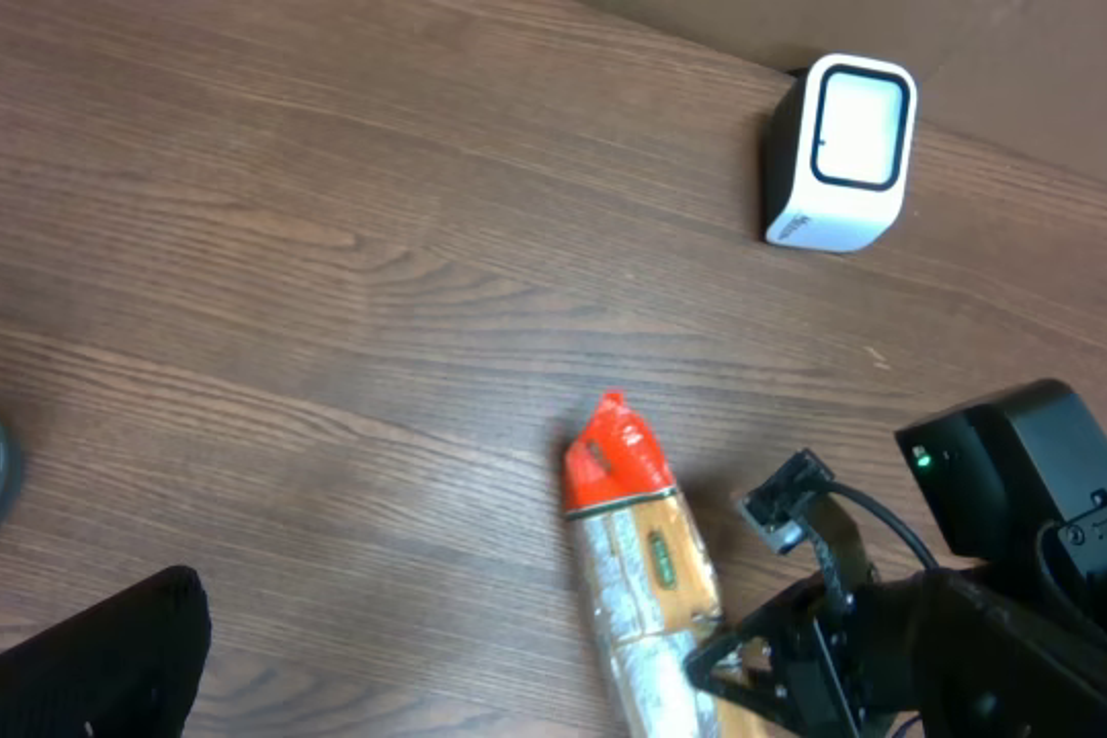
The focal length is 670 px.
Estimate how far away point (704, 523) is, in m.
0.469
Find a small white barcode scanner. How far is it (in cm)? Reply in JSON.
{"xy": [839, 134], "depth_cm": 47.6}
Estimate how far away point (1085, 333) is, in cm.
57.4
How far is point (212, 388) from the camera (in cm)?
42.6
